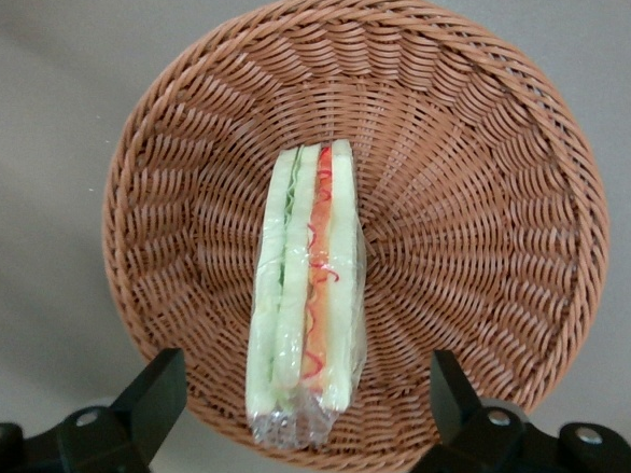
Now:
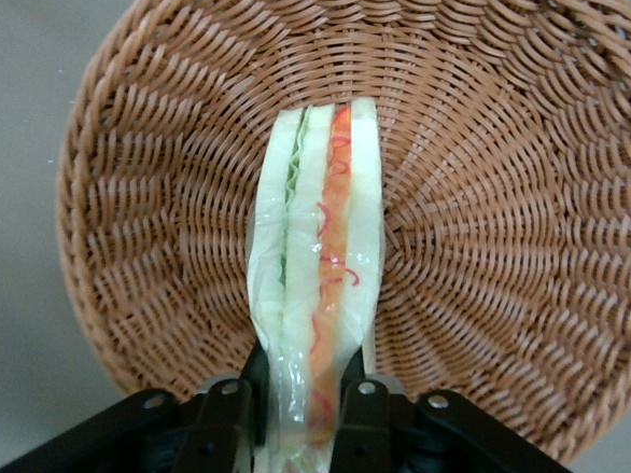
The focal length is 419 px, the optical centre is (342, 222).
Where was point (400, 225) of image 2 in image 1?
[375, 238]
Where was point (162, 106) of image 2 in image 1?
[182, 147]
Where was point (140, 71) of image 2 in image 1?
[165, 124]
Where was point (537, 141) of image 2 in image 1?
[486, 167]
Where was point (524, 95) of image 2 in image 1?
[474, 130]
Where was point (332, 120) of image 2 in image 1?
[318, 157]
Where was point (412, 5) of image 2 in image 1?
[378, 64]
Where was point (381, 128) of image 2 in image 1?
[358, 161]
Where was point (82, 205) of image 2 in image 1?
[122, 228]
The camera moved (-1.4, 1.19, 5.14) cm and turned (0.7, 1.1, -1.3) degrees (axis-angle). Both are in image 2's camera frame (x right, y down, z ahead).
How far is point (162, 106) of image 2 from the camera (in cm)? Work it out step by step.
Same point in image 1: (182, 147)
Lens distortion: small
Corrected for the turn = (182, 147) rotated by (-0.7, -1.1, 1.3) degrees = (175, 148)
Shift in y = 148 - 106 = 42 px
Pixels from centre = 148 - 222 = -74 px
Depth = (focal length × move down - pixels from centre × move ahead) / shift = (419 × 1.19 - (-74) × 5.14) / 42 = (498.61 - (-380.36)) / 42 = 878.97 / 42 = 20.9 cm
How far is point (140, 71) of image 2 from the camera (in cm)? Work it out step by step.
Same point in image 1: (165, 124)
Lens distortion: small
Corrected for the turn = (165, 124) rotated by (-0.7, -1.1, 1.3) degrees = (158, 124)
Shift in y = 124 - 71 = 53 px
Pixels from centre = 124 - 222 = -98 px
Depth = (focal length × move down - pixels from centre × move ahead) / shift = (419 × 1.19 - (-98) × 5.14) / 53 = (498.61 - (-503.72)) / 53 = 1002.33 / 53 = 18.9 cm
